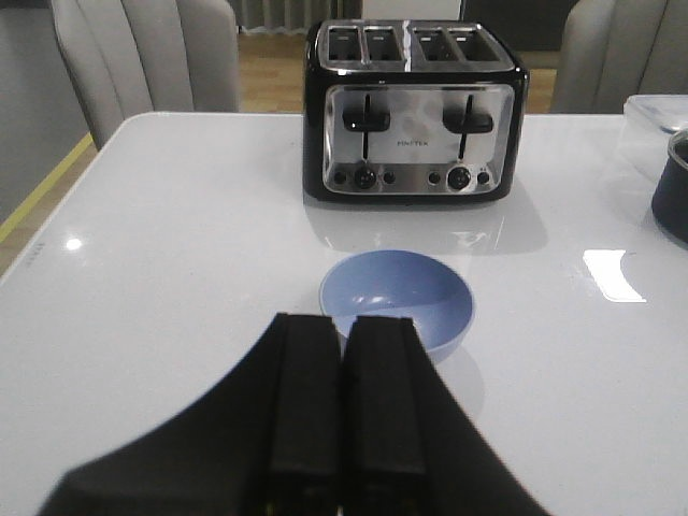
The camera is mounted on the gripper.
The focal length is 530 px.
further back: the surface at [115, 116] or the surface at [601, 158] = surface at [115, 116]
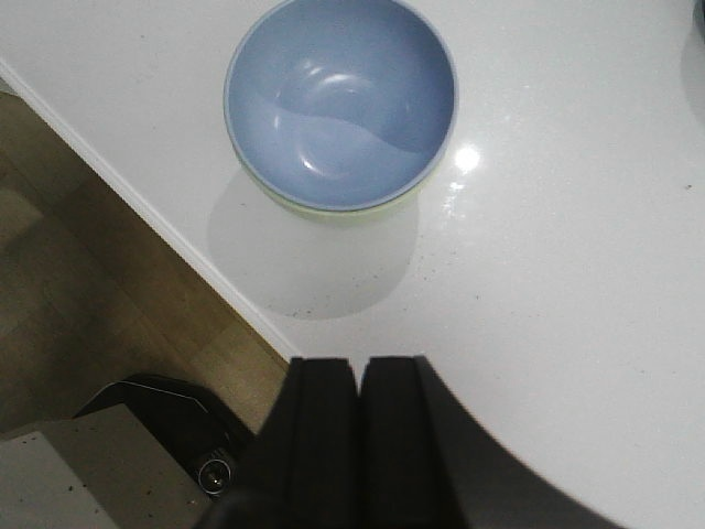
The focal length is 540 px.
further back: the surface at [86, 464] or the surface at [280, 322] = surface at [86, 464]
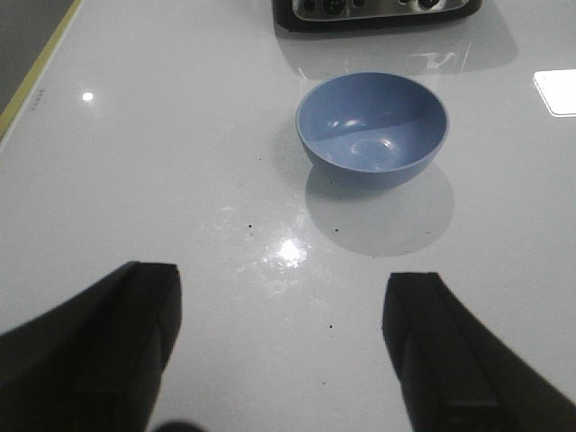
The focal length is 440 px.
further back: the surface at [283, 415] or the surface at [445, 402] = surface at [283, 415]
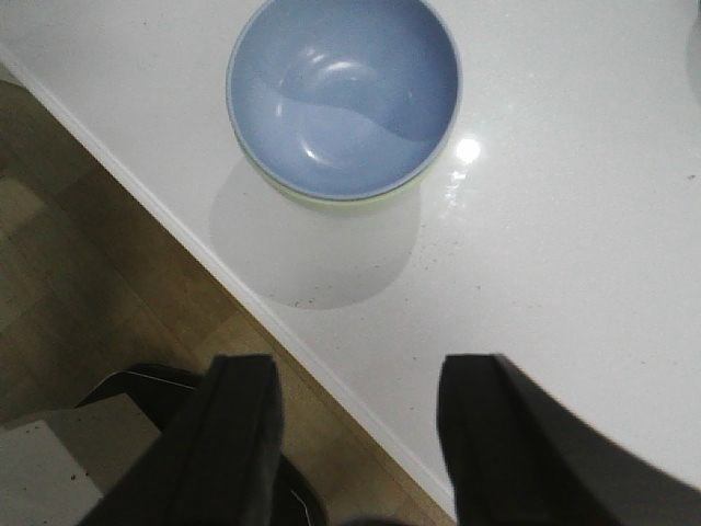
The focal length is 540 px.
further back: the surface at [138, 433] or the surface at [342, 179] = surface at [138, 433]
